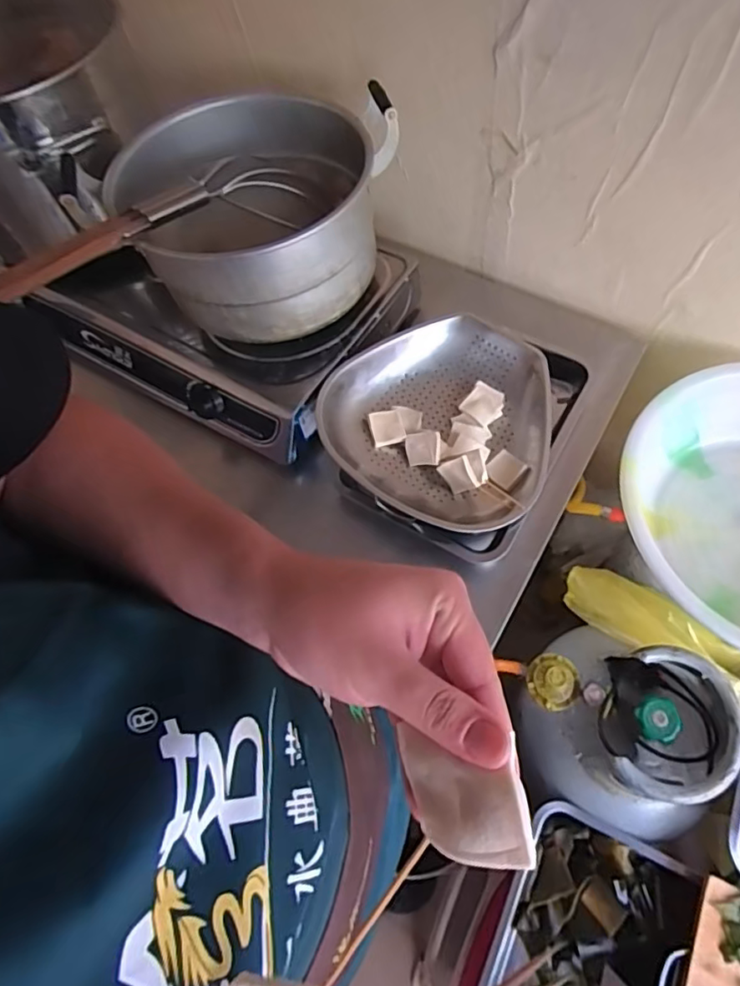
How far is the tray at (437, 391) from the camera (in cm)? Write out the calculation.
Opposite edges: (316, 424), (550, 424)
True size ≈ 33.2 cm
Size in the image = 550 - 316 = 234 px
Focal length ≈ 560 px
Depth = focal length · true size / size in the image = 560 · 33.2 / 234 = 79.5 cm
